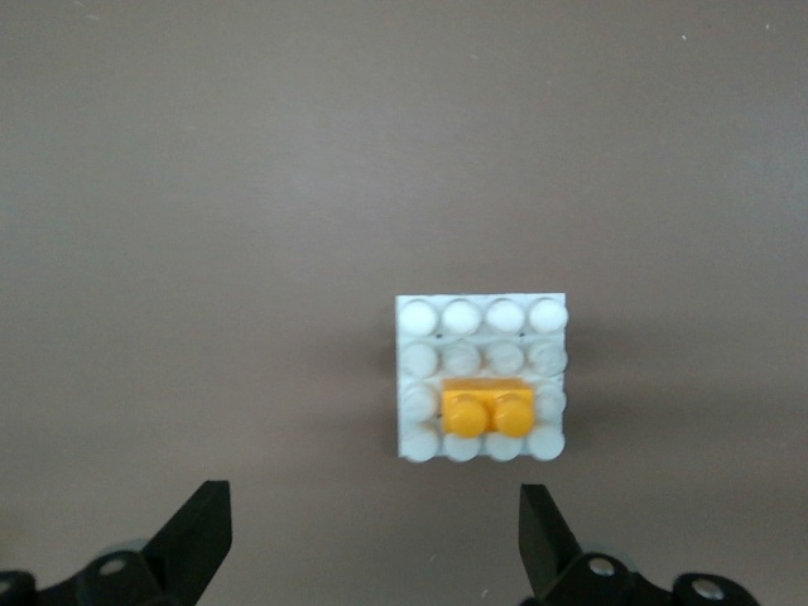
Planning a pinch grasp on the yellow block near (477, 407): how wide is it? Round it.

4cm

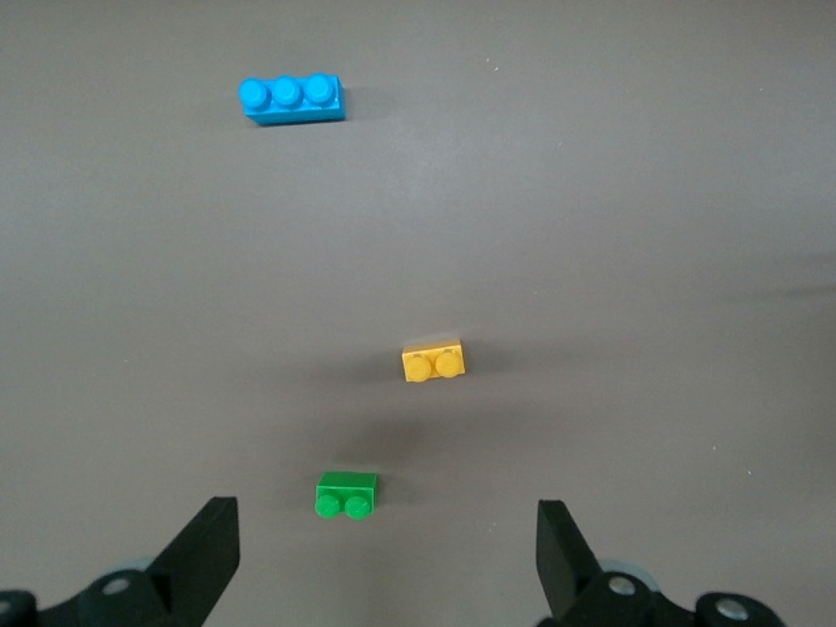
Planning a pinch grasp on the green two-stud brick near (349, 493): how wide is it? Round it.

6cm

